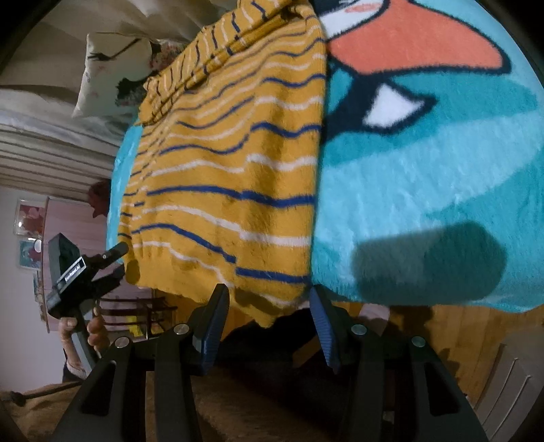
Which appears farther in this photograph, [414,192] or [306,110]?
[306,110]

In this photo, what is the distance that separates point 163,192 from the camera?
19.1 cm

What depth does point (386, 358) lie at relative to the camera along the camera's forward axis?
0.059m

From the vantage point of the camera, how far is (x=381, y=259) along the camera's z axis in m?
0.089

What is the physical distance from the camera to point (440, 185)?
0.233ft

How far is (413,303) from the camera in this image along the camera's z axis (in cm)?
8.1

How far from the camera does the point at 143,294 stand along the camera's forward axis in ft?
5.011

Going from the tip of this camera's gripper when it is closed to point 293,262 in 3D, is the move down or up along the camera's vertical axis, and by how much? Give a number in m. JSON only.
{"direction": "up", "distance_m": 0.021}

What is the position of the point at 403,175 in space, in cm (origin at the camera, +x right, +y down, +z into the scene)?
(6.5, -2.8, 8.4)

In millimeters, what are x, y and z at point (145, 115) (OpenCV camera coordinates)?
(-245, -232, 313)

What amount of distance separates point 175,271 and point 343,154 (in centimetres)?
17.4

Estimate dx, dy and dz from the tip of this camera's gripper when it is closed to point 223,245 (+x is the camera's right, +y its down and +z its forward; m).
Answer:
(-0.031, -0.028, 0.007)

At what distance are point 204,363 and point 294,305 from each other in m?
0.069

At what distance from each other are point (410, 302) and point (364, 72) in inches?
5.52

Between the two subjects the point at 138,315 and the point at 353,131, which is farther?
the point at 138,315

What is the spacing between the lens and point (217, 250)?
0.141 metres

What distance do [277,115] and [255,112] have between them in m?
0.017

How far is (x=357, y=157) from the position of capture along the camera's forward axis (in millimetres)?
99

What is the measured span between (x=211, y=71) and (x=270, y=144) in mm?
189

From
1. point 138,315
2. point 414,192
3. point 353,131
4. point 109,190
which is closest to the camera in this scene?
point 414,192

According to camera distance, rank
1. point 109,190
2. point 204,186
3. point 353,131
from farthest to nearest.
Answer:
1. point 109,190
2. point 204,186
3. point 353,131

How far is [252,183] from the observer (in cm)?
11.6

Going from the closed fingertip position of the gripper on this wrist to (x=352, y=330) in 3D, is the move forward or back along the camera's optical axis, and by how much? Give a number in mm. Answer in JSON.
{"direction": "back", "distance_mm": 58}

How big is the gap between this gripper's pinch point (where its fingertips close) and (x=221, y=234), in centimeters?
4.9

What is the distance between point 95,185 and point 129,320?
113.8cm

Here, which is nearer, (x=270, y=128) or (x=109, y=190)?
(x=270, y=128)

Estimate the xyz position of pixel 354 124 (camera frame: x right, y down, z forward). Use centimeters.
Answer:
(4.9, -6.2, 10.1)
